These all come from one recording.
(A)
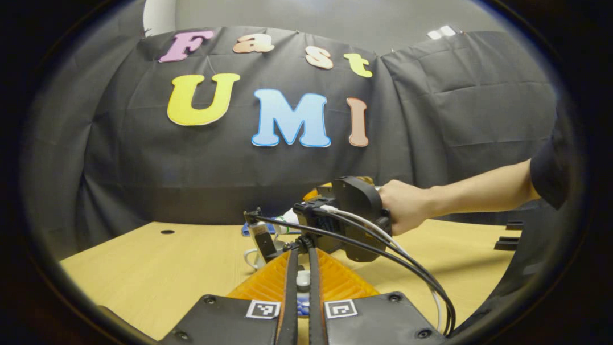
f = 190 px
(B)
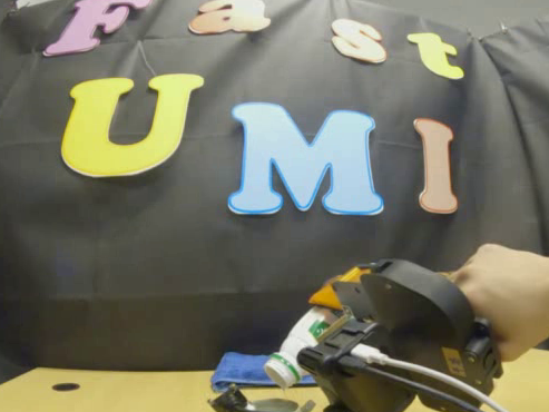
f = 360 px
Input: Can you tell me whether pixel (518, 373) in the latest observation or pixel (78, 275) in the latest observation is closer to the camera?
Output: pixel (518, 373) in the latest observation
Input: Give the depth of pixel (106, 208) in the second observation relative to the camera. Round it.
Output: 0.73 m
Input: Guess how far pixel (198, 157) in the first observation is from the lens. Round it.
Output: 0.65 m
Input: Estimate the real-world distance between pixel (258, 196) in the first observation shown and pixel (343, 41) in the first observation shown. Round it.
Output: 1.43 m
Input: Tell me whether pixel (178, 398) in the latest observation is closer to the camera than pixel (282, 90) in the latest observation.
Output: yes
